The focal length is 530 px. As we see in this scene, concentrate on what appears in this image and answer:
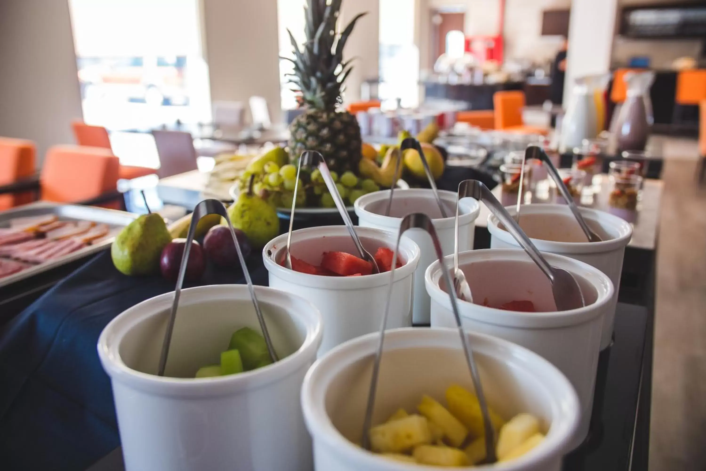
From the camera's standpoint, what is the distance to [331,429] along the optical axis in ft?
0.96

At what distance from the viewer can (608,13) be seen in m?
4.08

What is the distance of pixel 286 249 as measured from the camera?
0.56 m

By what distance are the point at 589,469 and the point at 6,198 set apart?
2874 millimetres

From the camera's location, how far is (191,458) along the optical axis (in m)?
0.35

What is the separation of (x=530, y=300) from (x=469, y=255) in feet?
0.29

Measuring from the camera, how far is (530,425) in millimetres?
326

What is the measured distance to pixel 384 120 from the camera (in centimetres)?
250

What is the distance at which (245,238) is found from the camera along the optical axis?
2.68 feet

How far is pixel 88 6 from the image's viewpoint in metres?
4.23

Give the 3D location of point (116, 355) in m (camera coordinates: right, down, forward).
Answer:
(-0.17, 0.08, 0.37)

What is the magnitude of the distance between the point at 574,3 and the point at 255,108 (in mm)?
2723

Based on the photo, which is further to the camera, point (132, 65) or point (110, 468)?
point (132, 65)

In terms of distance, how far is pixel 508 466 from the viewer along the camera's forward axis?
0.87 ft

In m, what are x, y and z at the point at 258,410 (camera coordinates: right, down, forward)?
(-0.06, 0.11, 0.34)

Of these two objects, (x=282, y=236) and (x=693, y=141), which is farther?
(x=693, y=141)

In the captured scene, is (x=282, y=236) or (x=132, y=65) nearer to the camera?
(x=282, y=236)

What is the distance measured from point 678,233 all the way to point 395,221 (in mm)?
3308

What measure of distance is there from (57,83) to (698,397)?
4.17 m

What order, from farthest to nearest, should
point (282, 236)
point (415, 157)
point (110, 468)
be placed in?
1. point (415, 157)
2. point (282, 236)
3. point (110, 468)

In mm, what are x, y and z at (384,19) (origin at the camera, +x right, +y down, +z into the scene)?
(547, -3694, 9008)

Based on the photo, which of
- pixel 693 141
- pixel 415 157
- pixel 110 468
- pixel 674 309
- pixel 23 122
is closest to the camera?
pixel 110 468

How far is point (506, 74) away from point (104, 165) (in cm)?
698
